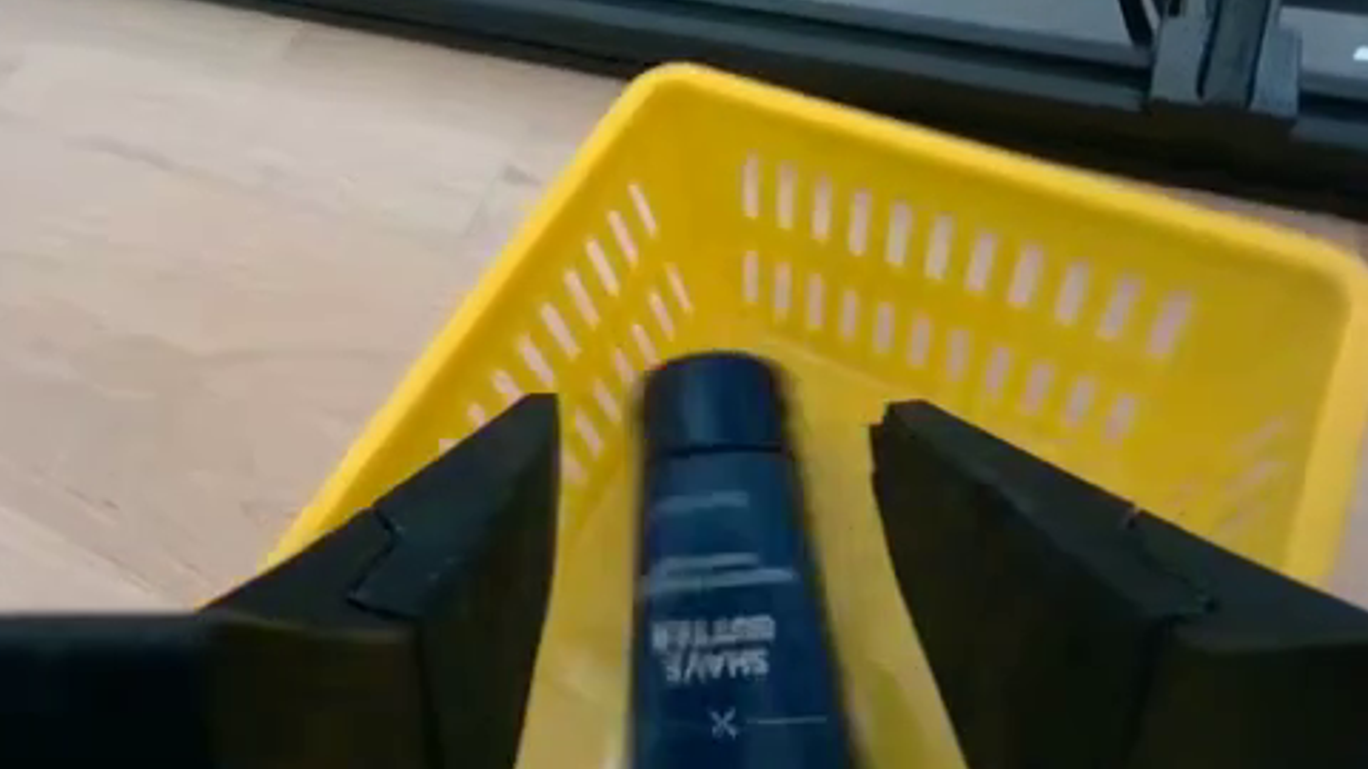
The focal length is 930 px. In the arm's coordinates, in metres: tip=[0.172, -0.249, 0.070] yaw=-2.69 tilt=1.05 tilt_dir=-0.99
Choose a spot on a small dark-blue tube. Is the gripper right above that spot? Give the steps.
Small dark-blue tube: at (713, 511)
Going straight down, the gripper lands at: (748, 555)
Gap right in the picture ≈ -0.005 m
Gap up in the picture ≈ 0.008 m
Picture right, in the arm's axes = (cos(yaw), sin(yaw)) = (cos(-2.69), sin(-2.69)) = (-0.900, -0.436)
Picture up, in the arm's axes = (-sin(yaw), cos(yaw)) = (0.436, -0.900)
Move = gap right · picture right + gap up · picture up = -0.005 · (-0.900, -0.436) + 0.008 · (0.436, -0.900) = (0.008, -0.005) m
Target = tip + move = (0.172, -0.249) + (0.008, -0.005) = (0.180, -0.254) m
Distance to move = √(0.008² + (-0.005)²) = 0.009 m
Lined up (within 0.02 m)? 0.009 < 0.02, so yes
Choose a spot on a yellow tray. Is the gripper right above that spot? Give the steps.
Yellow tray: at (1050, 297)
Going straight down, the gripper lands at: (748, 555)
Gap right in the picture ≈ 0.051 m
Gap up in the picture ≈ 0.037 m
Picture right, in the arm's axes = (cos(yaw), sin(yaw)) = (cos(-2.69), sin(-2.69)) = (-0.900, -0.436)
Picture up, in the arm's axes = (-sin(yaw), cos(yaw)) = (0.436, -0.900)
Move = gap right · picture right + gap up · picture up = 0.051 · (-0.900, -0.436) + 0.037 · (0.436, -0.900) = (-0.030, -0.056) m
Target = tip + move = (0.172, -0.249) + (-0.030, -0.056) = (0.142, -0.305) m
Distance to move = √((-0.030)² + (-0.056)²) = 0.064 m
Lined up (within 0.02 m)? 0.064 ≥ 0.02, so no
